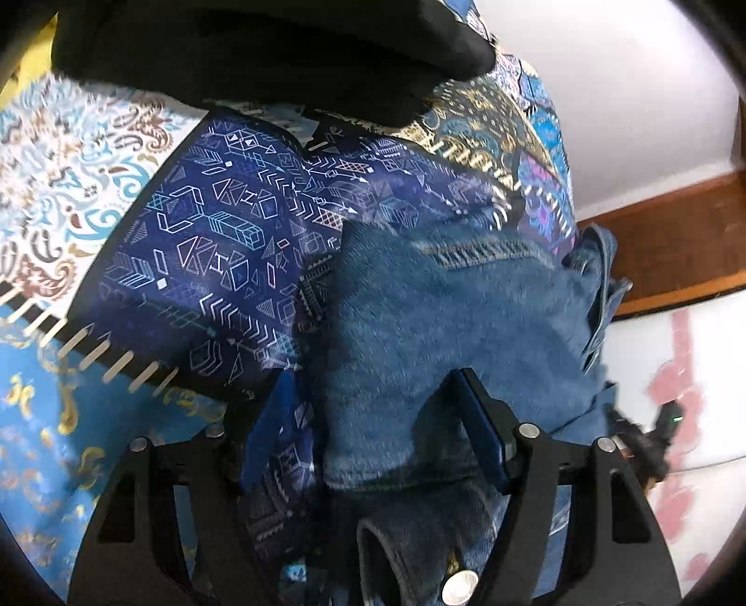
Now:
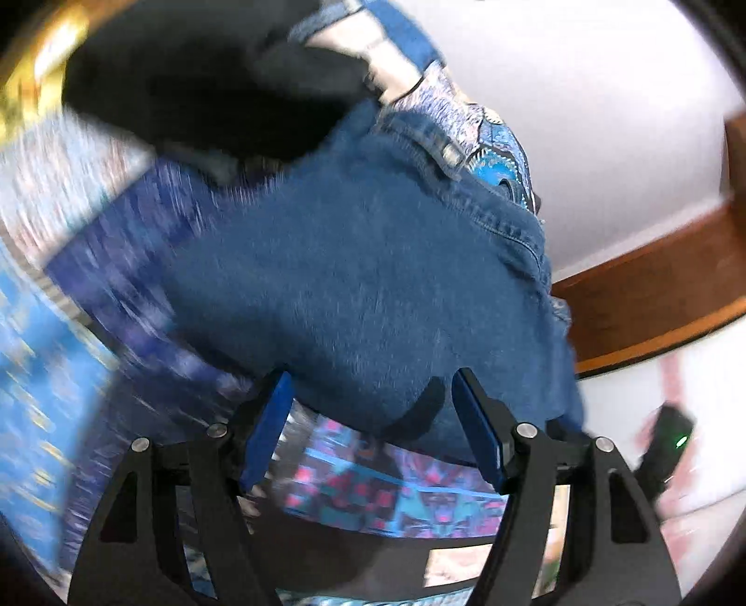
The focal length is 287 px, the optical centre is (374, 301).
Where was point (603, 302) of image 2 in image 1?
hidden
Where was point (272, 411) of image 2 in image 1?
on the gripper
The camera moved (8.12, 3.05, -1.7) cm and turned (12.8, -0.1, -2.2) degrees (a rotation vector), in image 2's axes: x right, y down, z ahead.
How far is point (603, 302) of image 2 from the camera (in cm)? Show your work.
Same point in image 1: hidden, so can't triangulate
Depth by eye ≈ 152.3 cm
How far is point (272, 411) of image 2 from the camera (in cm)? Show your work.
Same point in image 1: it moves with the camera, so can't triangulate
Depth by eye ≈ 8.3 cm
